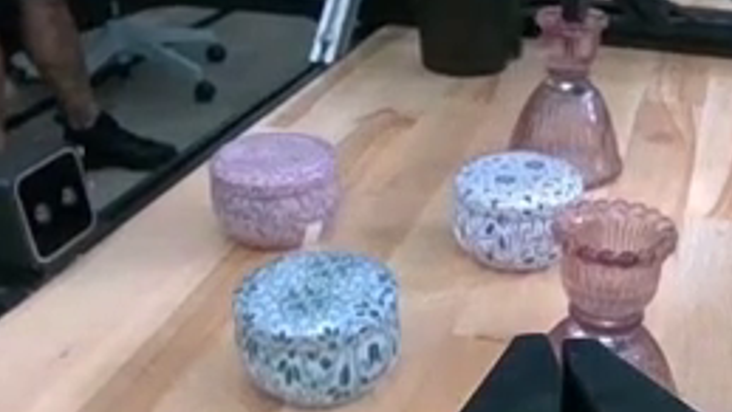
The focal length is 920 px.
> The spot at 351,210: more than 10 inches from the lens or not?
Yes
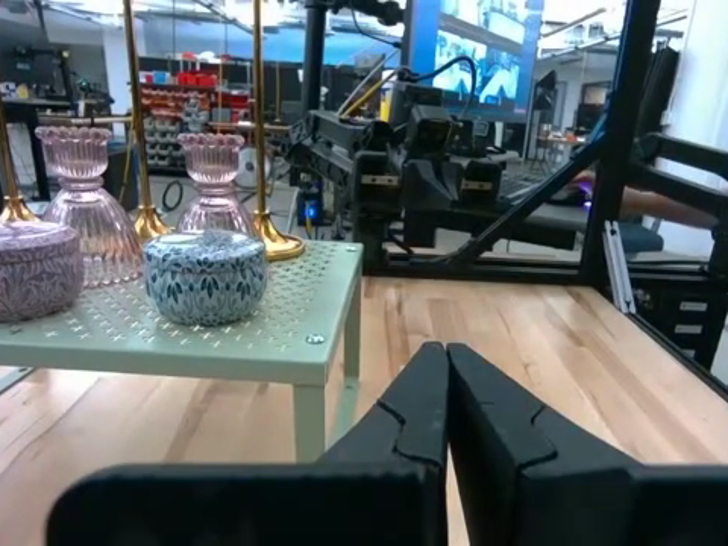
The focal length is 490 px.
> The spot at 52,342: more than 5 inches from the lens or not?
Yes
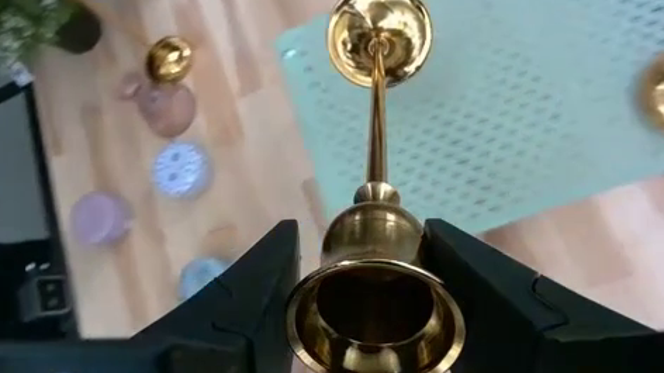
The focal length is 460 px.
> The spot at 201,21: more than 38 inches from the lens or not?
No
